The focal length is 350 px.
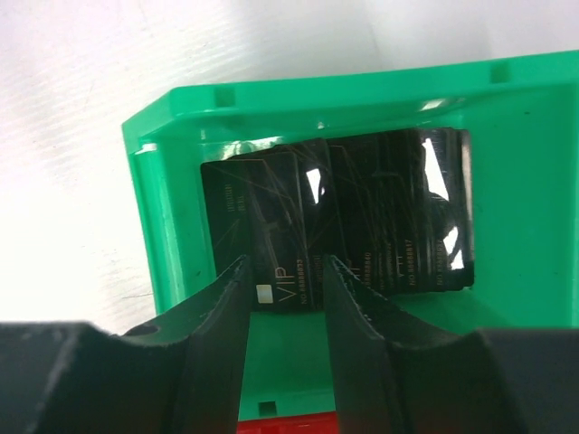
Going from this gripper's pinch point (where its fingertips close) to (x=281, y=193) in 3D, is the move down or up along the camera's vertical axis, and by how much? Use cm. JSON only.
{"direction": "up", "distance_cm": 3.2}

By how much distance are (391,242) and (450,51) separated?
0.355 ft

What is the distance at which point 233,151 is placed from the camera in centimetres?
18.9

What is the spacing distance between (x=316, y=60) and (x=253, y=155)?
0.203ft

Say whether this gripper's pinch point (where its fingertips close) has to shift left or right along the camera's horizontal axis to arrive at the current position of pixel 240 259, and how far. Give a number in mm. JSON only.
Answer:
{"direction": "left", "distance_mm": 18}

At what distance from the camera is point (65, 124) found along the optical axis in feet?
0.625

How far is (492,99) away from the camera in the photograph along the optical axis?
0.139 meters

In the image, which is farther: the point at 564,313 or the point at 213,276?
the point at 213,276

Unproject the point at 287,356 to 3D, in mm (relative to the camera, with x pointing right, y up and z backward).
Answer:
(-1, -59, -154)

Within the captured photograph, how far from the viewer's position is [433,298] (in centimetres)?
19.1

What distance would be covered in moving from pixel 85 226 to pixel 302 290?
5.05 inches

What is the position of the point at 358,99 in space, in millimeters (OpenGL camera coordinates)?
(22, 40, -116)

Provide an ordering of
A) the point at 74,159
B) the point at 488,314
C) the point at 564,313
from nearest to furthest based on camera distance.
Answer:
the point at 564,313, the point at 488,314, the point at 74,159

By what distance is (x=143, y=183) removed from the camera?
163 mm

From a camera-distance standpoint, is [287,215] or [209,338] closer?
[209,338]

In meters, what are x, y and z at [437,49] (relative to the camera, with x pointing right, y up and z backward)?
(0.079, 0.092, -0.187)

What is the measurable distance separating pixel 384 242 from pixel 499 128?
7.4 cm

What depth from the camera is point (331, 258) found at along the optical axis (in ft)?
0.466

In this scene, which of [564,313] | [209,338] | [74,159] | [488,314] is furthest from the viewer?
[74,159]

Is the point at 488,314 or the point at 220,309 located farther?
the point at 488,314

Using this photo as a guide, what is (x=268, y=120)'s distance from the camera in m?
0.137

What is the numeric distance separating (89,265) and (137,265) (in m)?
0.028

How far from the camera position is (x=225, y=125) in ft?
0.470

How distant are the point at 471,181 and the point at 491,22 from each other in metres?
0.085

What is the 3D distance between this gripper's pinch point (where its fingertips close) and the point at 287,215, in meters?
0.040

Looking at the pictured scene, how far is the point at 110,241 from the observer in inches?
7.92

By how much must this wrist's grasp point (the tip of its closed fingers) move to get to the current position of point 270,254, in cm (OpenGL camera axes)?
(-0.9, 0.0, -3.8)
